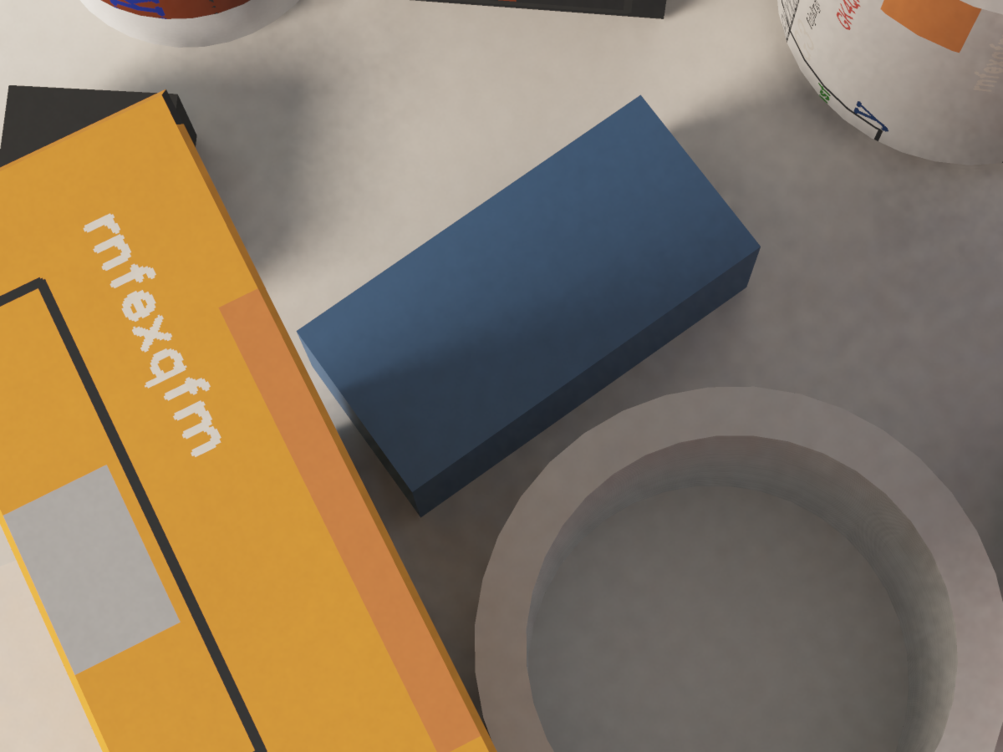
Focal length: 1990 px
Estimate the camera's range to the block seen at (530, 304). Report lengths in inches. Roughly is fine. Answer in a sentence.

Looking through the camera, the block seen at (530, 304) is about 15 inches away.

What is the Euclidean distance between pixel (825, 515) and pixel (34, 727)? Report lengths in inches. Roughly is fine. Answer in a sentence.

As the crow flies, pixel (825, 515) to pixel (34, 727) is 6 inches.

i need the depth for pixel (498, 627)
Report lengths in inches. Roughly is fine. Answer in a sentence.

Pixel (498, 627) lies at roughly 14 inches from the camera.

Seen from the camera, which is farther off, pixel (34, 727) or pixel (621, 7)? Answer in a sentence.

In terms of distance to the camera, between pixel (34, 727) and pixel (621, 7) the larger belongs to pixel (621, 7).

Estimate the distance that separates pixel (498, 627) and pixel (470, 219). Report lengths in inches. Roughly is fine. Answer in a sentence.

distance from pixel (498, 627) to pixel (470, 219) is roughly 3 inches

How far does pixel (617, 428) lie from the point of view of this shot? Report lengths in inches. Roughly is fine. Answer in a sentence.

The range from the camera to pixel (617, 428) is 14 inches.

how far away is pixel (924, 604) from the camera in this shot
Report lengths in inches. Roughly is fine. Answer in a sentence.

From the lens, pixel (924, 604) is about 15 inches away.

